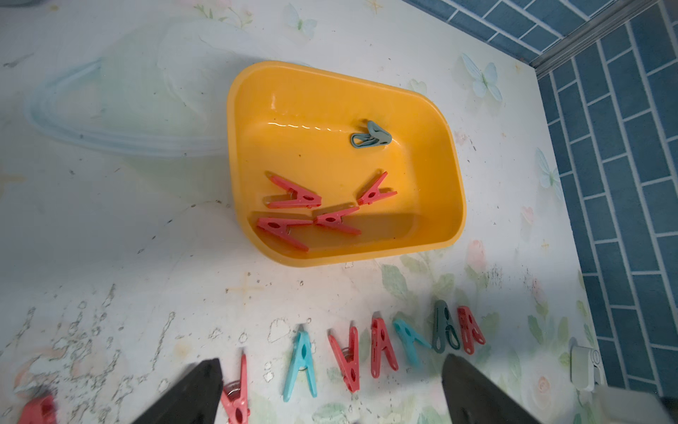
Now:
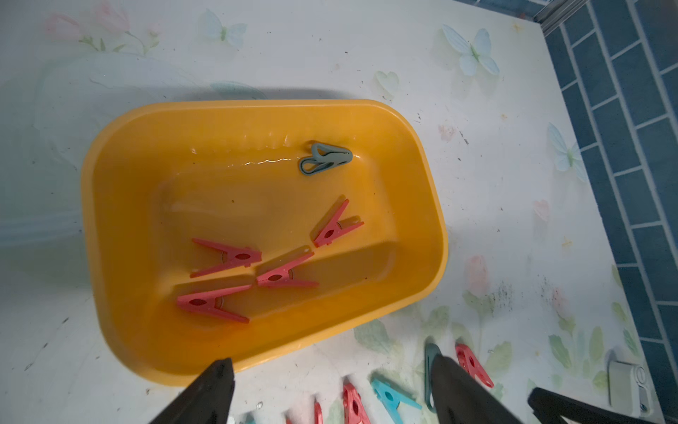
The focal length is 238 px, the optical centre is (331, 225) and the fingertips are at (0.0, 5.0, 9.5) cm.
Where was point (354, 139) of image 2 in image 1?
[397, 125]
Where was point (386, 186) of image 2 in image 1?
[415, 168]
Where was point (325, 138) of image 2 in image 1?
[375, 119]
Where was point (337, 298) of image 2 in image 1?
[373, 247]
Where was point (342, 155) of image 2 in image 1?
[386, 136]
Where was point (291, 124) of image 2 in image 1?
[356, 100]
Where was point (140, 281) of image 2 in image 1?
[242, 198]
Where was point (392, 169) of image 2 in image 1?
[424, 154]
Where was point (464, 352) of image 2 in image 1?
[465, 310]
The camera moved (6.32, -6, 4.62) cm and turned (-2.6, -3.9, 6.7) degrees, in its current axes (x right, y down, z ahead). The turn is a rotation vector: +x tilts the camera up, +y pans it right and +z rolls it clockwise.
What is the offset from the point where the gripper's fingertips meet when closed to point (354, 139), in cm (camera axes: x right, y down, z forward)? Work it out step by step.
Match in image 1: (397, 125)
Lens distortion: small
Corrected for the turn = (397, 125) rotated by (2.6, 3.9, -6.7) degrees = (403, 102)
Parallax in x = 403 - 354 = 49 px
Pixels from centre = 403 - 331 = 72 px
Depth = (focal length × move right - pixels from centre × move ahead) / parallax = (238 × 6.32 - 72 × 4.62) / 49 = (1504.16 - 332.64) / 49 = 1171.52 / 49 = 23.9 cm
Right of the camera ≈ 2.3 cm
Down from the camera ≈ -8.1 cm
From the fingertips = (right, down, depth) - fingertips = (2.3, -8.1, 23.9) - (0.0, 5.0, 9.5) = (2.3, -13.1, 14.4) cm
Is that point where the fingertips would close? no
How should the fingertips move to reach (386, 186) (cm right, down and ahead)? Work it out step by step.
Match in image 1: (415, 168)
Lens distortion: small
Corrected for the turn = (415, 168) rotated by (2.6, 3.9, -6.7) degrees = (427, 144)
Parallax in y = 144 - 186 = -42 px
Pixels from centre = 144 - 225 = -81 px
Depth = (focal length × move down - pixels from centre × move ahead) / parallax = (238 × (-6) - (-81) × 4.62) / (-42) = (-1428 - (-374.22)) / (-42) = -1053.78 / (-42) = 25.1 cm
Right of the camera ≈ 5.8 cm
Down from the camera ≈ -3.9 cm
From the fingertips = (right, down, depth) - fingertips = (5.8, -3.9, 25.1) - (0.0, 5.0, 9.5) = (5.8, -8.9, 15.6) cm
Is that point where the fingertips would close? no
